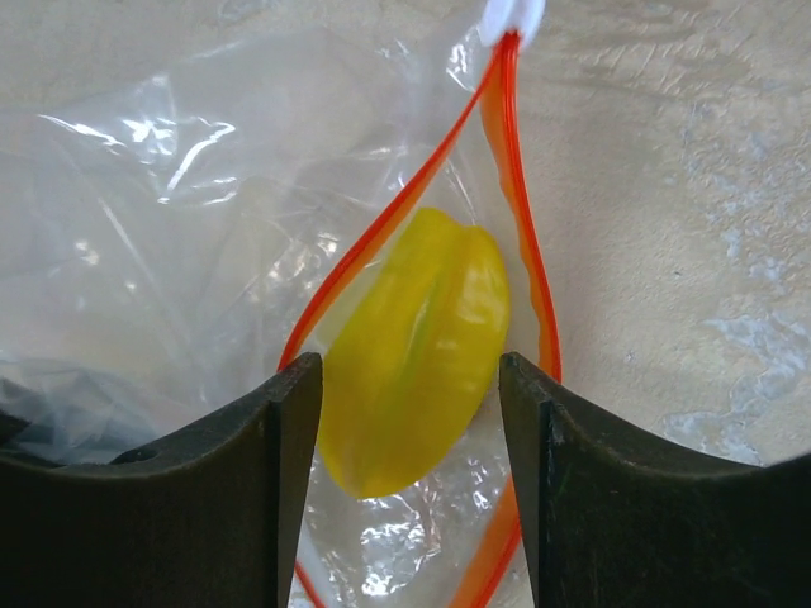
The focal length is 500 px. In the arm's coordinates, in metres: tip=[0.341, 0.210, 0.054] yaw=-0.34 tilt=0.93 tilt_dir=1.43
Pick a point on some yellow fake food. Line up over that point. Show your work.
Yellow fake food: pixel (412, 360)
Spot straight below the gripper: (410, 363)
Offset right in the image ≈ 0.002 m
Offset up in the image ≈ 0.001 m
Image right, in the arm's axes = (cos(yaw), sin(yaw)) = (cos(-0.34), sin(-0.34)) = (0.943, -0.333)
Image up, in the arm's axes = (-sin(yaw), cos(yaw)) = (0.333, 0.943)
Move = offset right × image right + offset up × image up = 0.002 × (0.943, -0.333) + 0.001 × (0.333, 0.943) = (0.002, 0.000) m
New position = tip + move = (0.341, 0.210) + (0.002, 0.000) = (0.343, 0.210) m
Length of the move = √(0.002² + 0.000²) = 0.002 m
Already lined up (within 0.02 m)? 0.002 < 0.02, so yes
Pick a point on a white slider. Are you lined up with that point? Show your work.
White slider: pixel (499, 24)
Spot straight below the gripper: (410, 363)
Offset right in the image ≈ 0.024 m
Offset up in the image ≈ 0.117 m
Image right, in the arm's axes = (cos(yaw), sin(yaw)) = (cos(-0.34), sin(-0.34)) = (0.943, -0.333)
Image up, in the arm's axes = (-sin(yaw), cos(yaw)) = (0.333, 0.943)
Move = offset right × image right + offset up × image up = 0.024 × (0.943, -0.333) + 0.117 × (0.333, 0.943) = (0.062, 0.102) m
New position = tip + move = (0.341, 0.210) + (0.062, 0.102) = (0.403, 0.312) m
Length of the move = √(0.062² + 0.102²) = 0.119 m
Lined up (within 0.02 m)? 0.119 ≥ 0.02, so no
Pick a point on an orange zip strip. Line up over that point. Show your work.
Orange zip strip: pixel (488, 566)
Spot straight below the gripper: (410, 363)
Offset right in the image ≈ 0.017 m
Offset up in the image ≈ -0.082 m
Image right, in the arm's axes = (cos(yaw), sin(yaw)) = (cos(-0.34), sin(-0.34)) = (0.943, -0.333)
Image up, in the arm's axes = (-sin(yaw), cos(yaw)) = (0.333, 0.943)
Move = offset right × image right + offset up × image up = 0.017 × (0.943, -0.333) + (-0.082) × (0.333, 0.943) = (-0.011, -0.083) m
New position = tip + move = (0.341, 0.210) + (-0.011, -0.083) = (0.330, 0.127) m
Length of the move = √((-0.011)² + (-0.083)²) = 0.084 m
Already lined up (within 0.02 m)? 0.084 ≥ 0.02, so no
